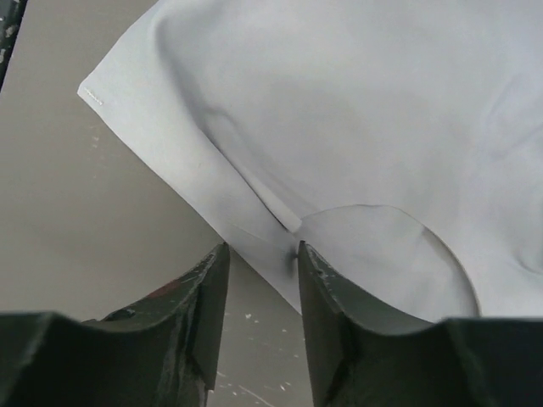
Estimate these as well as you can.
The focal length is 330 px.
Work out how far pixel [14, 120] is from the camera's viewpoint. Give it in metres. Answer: approximately 0.126m
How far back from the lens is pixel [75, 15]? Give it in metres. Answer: approximately 0.115m
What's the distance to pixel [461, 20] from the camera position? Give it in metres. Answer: approximately 0.128m
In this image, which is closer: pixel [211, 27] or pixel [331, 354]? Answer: pixel [331, 354]
